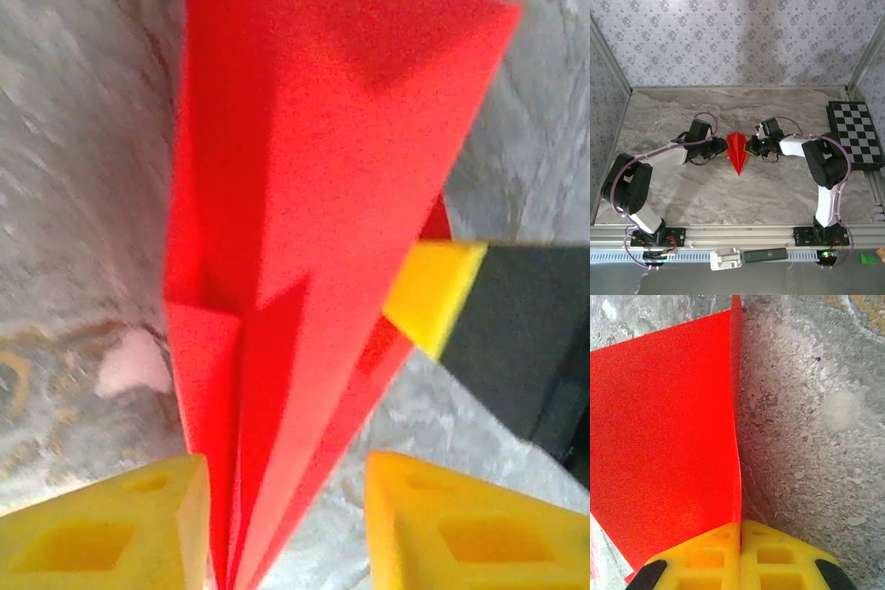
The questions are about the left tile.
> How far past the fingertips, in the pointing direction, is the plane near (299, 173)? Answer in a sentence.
Counting only the direction the gripper points, the plane near (299, 173) is ahead of the jaw tips by 5.5cm.
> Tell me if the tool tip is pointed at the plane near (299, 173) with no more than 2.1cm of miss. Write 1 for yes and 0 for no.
0
